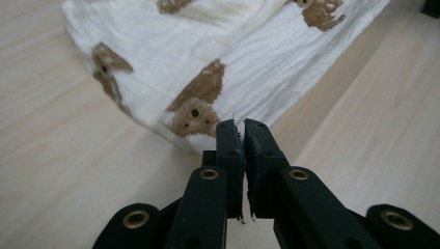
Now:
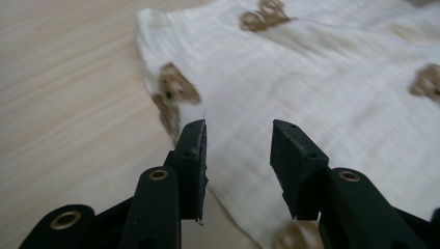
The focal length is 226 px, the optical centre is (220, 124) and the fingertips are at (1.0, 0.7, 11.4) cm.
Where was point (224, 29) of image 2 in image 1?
[145, 14]
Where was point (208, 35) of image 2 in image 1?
[132, 21]
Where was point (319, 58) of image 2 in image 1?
[226, 24]
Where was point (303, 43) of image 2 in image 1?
[211, 15]
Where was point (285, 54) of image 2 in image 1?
[199, 26]
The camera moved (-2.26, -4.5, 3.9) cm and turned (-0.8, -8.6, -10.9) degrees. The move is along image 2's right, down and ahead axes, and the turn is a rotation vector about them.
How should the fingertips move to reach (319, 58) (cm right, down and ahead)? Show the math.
Same point in image 1: (226, 24)
Lens distortion: small
With the camera's turn undone = (226, 24) rotated by (0.8, 8.6, 10.9) degrees = (280, 24)
Shift in x = 280 − 319 = -39 px
Pixels from centre = 280 − 220 = 60 px
Depth = (focal length × move right − pixels from centre × move ahead) ÷ shift = (226 × (-2.26) − 60 × 3.9) ÷ (-39) = (-510.76 − 234) ÷ (-39) = -744.76 ÷ (-39) = 19.1 cm
Right of the camera = (x − centre x) × depth ÷ focal length = (319 − 220) × 19.1 ÷ 226 = 8.4 cm
Down from the camera = (y − centre y) × depth ÷ focal length = (58 − 124) × 19.1 ÷ 226 = -5.6 cm
From the fingertips = (right, down, depth) − fingertips = (8.4, -5.6, 19.1) − (1.0, 0.7, 11.4) = (7.4, -6.3, 7.7) cm
Between the fingers? no
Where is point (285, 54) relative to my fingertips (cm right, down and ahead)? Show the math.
Same point in image 1: (199, 26)
Lens distortion: small
With the camera's turn undone = (199, 26) rotated by (0.8, 8.6, 10.9) degrees = (252, 23)
Shift in x = 252 − 285 = -33 px
Pixels from centre = 252 − 220 = 32 px
Depth = (focal length × move right − pixels from centre × move ahead) ÷ shift = (226 × (-2.26) − 32 × 3.9) ÷ (-33) = (-510.76 − 124.8) ÷ (-33) = -635.56 ÷ (-33) = 19.3 cm
Right of the camera = (x − centre x) × depth ÷ focal length = (285 − 220) × 19.3 ÷ 226 = 5.6 cm
Down from the camera = (y − centre y) × depth ÷ focal length = (54 − 124) × 19.3 ÷ 226 = -6.0 cm
From the fingertips = (right, down, depth) − fingertips = (5.6, -6.0, 19.3) − (1.0, 0.7, 11.4) = (4.6, -6.7, 7.9) cm
Between the fingers? no
